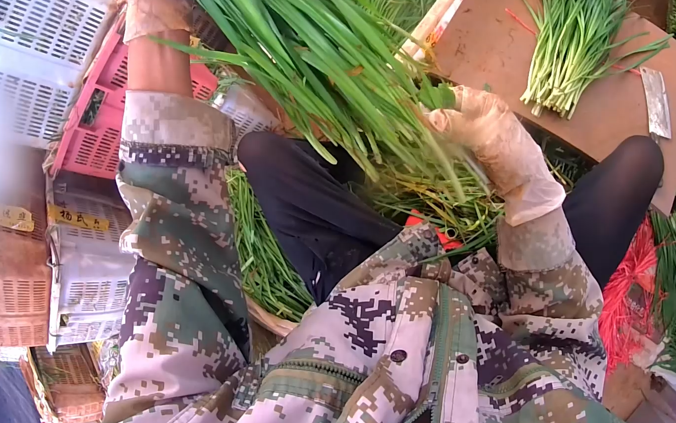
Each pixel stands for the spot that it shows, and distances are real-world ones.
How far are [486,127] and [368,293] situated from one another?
0.208 meters

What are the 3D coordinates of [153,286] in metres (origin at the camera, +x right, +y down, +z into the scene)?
(-0.141, 0.063, 0.201)

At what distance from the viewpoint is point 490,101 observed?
0.791 ft

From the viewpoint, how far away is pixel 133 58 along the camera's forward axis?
0.194 meters

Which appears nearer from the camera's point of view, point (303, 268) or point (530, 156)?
point (530, 156)

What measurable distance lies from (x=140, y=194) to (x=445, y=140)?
277 millimetres

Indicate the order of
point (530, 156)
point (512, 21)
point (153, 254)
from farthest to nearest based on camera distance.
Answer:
point (512, 21)
point (530, 156)
point (153, 254)

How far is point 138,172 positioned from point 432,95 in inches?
10.76

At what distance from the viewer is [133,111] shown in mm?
209

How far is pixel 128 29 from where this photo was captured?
0.586 ft

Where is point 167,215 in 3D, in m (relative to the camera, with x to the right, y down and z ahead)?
(-0.149, 0.007, 0.238)

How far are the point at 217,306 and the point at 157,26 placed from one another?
0.259 m

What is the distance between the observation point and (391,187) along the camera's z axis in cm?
65.2

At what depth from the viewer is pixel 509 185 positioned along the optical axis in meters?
0.259

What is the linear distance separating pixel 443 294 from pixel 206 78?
2.455 ft

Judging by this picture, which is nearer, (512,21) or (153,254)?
(153,254)

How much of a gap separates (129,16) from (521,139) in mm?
364

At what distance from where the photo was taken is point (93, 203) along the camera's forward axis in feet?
2.383

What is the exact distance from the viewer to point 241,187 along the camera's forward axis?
2.533 ft

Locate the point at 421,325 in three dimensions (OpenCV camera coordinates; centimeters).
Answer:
(7.8, 10.7, 26.3)

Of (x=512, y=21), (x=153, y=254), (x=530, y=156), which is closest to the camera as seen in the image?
(x=153, y=254)

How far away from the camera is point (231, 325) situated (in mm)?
270

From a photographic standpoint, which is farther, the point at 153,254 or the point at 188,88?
the point at 188,88
